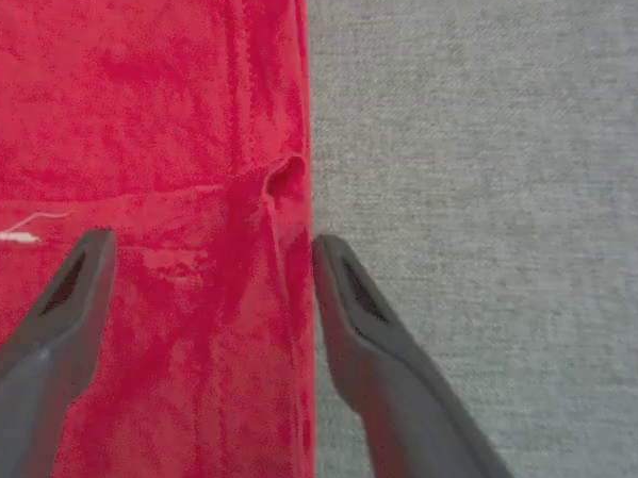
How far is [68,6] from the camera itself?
0.13 meters

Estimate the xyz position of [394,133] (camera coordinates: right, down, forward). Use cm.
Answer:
(1.7, -2.5, 12.9)

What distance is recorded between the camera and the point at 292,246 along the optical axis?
4.63 inches

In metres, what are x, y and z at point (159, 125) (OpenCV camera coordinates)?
(-0.037, -0.027, 0.121)

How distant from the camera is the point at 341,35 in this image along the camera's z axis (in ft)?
0.44

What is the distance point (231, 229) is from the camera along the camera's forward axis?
0.12 metres

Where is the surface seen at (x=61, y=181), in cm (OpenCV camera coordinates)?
(-6.1, -1.3, 11.7)

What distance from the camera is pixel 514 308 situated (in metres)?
0.12

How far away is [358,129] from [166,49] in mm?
51

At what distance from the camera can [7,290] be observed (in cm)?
11.0

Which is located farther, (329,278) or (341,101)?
(341,101)

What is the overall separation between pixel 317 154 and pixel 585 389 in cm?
7.1

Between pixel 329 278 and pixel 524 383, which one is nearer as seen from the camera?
pixel 329 278

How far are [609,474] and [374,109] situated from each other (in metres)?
0.09

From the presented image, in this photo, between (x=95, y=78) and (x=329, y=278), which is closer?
(x=329, y=278)

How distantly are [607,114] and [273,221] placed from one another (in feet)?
0.26

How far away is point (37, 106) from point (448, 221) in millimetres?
101

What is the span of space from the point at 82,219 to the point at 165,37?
5.1cm

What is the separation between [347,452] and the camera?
0.371 ft

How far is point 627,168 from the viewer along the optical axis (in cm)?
13.2

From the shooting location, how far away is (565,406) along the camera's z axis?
11.9 centimetres
